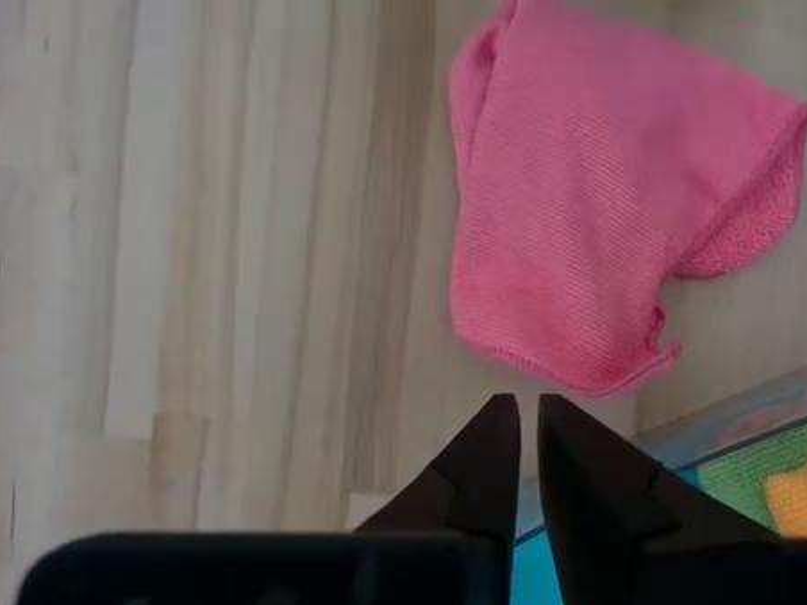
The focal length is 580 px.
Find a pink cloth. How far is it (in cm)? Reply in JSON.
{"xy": [632, 145], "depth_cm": 24.5}
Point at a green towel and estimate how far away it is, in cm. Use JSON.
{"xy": [732, 475], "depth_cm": 19.9}
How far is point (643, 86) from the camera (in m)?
0.255
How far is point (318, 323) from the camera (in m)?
0.275
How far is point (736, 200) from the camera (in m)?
0.267
